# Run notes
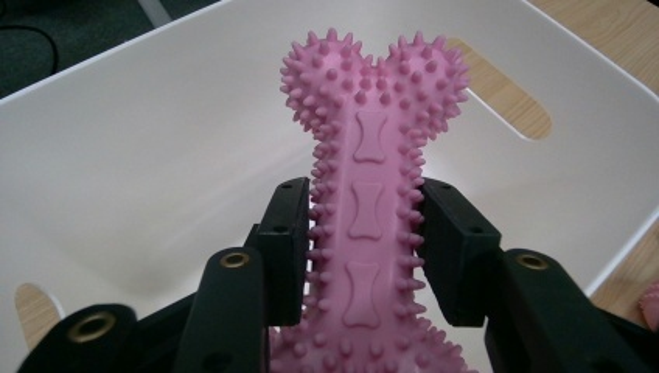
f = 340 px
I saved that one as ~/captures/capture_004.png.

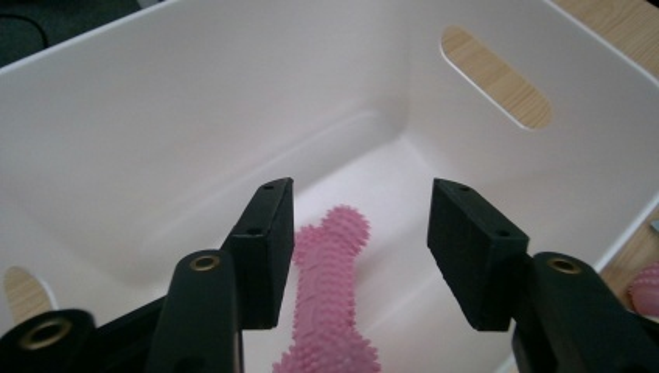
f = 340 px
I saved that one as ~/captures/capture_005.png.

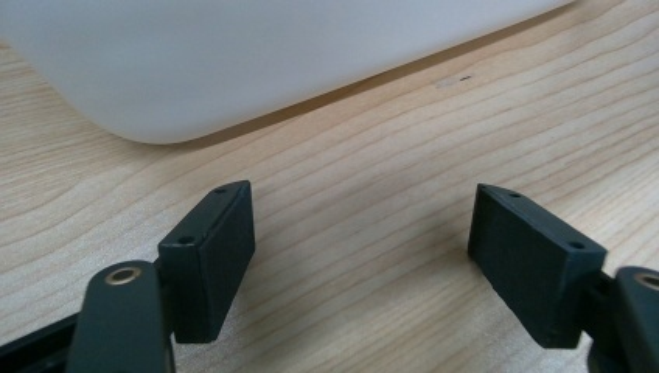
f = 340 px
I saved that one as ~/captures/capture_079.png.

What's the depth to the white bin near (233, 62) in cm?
10.2 cm.
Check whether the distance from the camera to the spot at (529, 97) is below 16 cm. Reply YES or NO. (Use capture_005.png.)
NO.
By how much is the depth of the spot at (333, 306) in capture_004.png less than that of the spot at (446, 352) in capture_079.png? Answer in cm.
2.1 cm.
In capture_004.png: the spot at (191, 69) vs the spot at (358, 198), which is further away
The spot at (191, 69).
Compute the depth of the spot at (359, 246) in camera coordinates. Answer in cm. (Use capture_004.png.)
7.6 cm.
